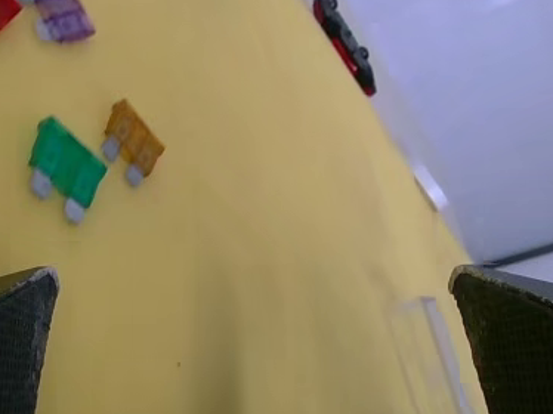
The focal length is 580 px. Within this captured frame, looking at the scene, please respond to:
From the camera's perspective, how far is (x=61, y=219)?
0.420ft

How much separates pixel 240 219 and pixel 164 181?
0.044m

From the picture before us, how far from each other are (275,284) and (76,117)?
102mm

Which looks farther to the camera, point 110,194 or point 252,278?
point 252,278

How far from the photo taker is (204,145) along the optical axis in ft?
0.668

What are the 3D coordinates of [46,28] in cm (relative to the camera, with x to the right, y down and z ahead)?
(-5.8, -4.5, 14.4)

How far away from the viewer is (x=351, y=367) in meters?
0.248

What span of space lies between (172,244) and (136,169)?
0.025 meters

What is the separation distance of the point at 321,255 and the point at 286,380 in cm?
9.0

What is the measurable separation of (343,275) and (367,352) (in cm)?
3.9

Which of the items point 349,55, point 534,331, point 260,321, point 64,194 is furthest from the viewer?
point 349,55

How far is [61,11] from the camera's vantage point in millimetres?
148

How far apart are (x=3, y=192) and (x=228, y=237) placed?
9.2cm

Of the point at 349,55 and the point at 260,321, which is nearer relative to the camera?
the point at 260,321

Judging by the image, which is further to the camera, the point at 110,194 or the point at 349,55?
the point at 349,55

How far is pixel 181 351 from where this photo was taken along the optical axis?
149 mm

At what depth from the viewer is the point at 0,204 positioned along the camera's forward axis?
0.372 ft

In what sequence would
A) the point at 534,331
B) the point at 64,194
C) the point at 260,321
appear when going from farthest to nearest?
the point at 260,321, the point at 64,194, the point at 534,331

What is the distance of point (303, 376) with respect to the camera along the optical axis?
20.4 centimetres

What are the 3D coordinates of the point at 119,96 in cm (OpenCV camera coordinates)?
(-4.6, -3.2, 16.6)

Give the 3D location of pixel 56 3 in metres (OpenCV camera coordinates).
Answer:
(-0.057, -0.053, 0.147)

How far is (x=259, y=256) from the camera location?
0.697ft

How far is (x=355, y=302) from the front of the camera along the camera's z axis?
0.290m
